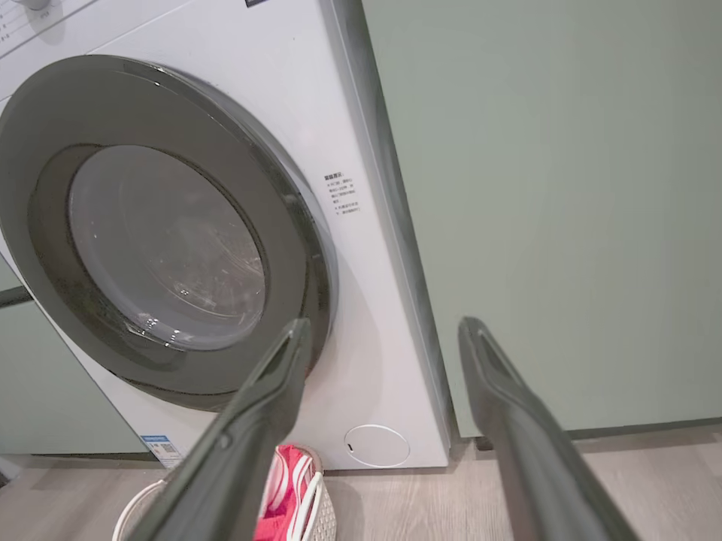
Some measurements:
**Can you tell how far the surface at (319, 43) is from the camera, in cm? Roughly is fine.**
39 cm or so.

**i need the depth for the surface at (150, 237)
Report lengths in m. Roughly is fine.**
0.57 m.

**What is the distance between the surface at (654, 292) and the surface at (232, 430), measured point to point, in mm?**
I get 531 mm.

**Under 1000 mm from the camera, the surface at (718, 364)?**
Yes

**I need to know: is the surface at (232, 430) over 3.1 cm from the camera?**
Yes

